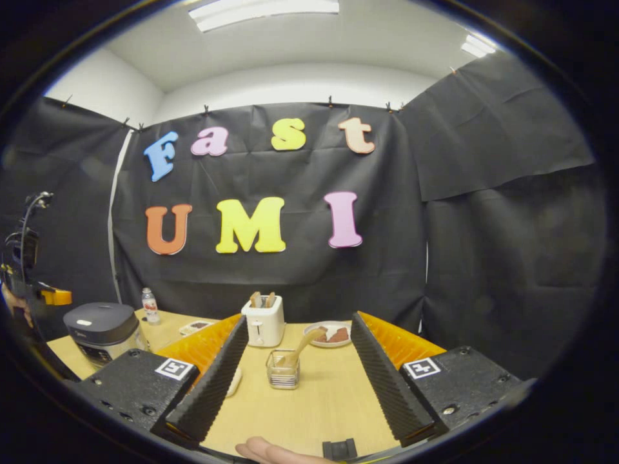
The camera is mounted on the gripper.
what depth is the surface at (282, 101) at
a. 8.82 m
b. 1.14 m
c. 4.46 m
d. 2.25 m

b

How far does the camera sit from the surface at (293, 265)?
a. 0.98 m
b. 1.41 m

a

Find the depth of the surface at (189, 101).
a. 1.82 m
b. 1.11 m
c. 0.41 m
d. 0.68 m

b

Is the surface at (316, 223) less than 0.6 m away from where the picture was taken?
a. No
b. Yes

a

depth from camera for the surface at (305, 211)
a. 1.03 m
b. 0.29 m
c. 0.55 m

a

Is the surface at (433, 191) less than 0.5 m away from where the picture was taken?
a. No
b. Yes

a

